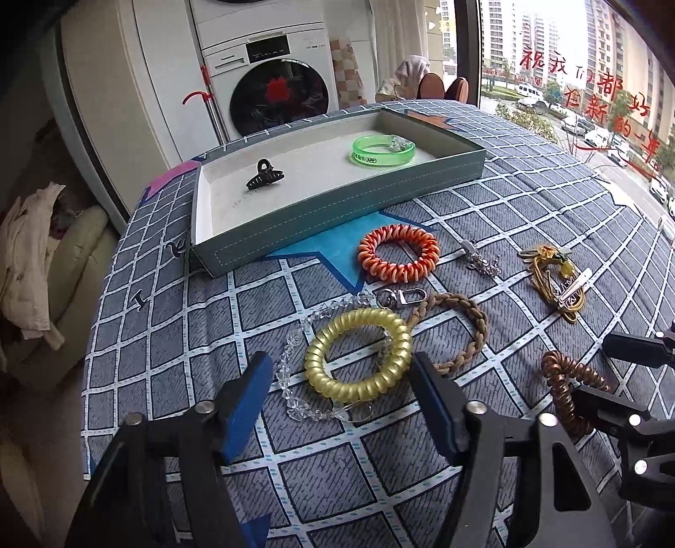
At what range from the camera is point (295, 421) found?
11.8cm

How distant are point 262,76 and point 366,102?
0.61m

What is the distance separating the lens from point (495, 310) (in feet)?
0.46

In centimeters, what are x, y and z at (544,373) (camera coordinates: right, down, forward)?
(11.6, 4.9, 10.9)

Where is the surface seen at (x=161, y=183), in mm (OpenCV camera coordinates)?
(-336, -197, 375)

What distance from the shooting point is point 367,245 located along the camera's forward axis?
0.574 feet

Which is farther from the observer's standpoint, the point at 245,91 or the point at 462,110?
the point at 245,91

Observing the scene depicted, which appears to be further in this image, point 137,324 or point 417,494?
point 137,324

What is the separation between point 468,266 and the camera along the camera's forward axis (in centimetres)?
16.5

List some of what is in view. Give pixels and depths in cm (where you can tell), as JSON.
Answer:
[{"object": "clear bead bracelet", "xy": [286, 370]}, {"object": "braided tan bracelet", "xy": [459, 329]}, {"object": "grey tray", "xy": [295, 227], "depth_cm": 18.9}, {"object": "washing machine", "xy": [278, 83], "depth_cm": 91.6}, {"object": "small silver charm", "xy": [481, 260], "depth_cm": 16.3}, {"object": "orange spiral bracelet", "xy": [398, 251]}]

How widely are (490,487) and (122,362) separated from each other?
242mm

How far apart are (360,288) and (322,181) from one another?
0.470 feet

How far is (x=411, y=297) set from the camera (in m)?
0.16

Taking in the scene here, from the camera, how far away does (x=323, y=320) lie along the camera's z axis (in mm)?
155

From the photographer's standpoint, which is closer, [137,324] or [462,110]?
[137,324]

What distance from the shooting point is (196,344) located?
15.3 centimetres

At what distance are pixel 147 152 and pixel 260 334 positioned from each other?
102.0 centimetres

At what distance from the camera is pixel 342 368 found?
0.440ft
